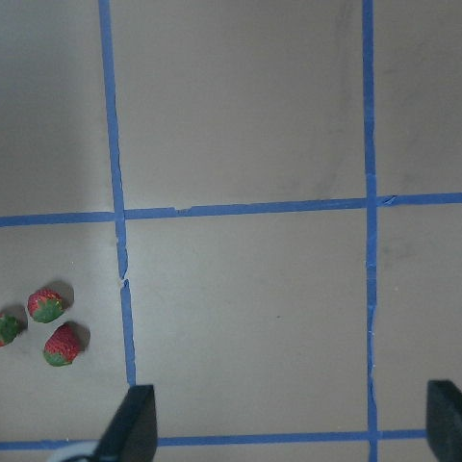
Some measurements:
- Going 480 mm along the direction the fingers point: short of the small red green-capped strawberry at (1, 327) still? Write 1 for yes and 0 for no.
- 0
- With respect to the gripper, is the small red green-capped strawberry at (1, 327) located on the left or on the right?
- Left.
